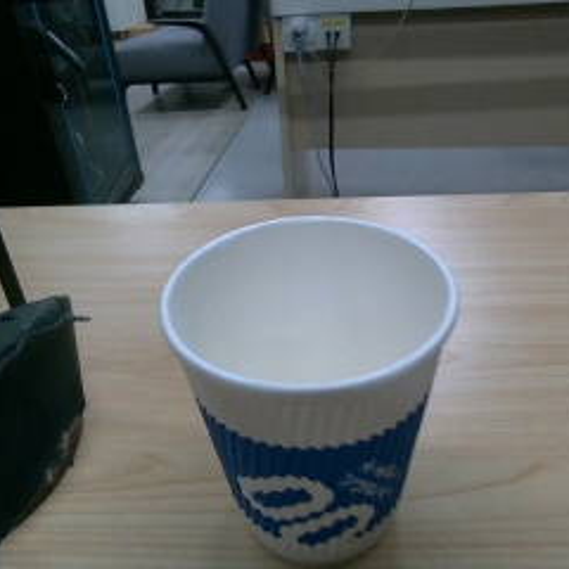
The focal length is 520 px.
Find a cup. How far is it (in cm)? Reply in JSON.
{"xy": [311, 302], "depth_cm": 17.8}
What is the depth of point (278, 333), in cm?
18.0
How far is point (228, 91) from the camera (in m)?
3.505
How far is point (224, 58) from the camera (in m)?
3.017
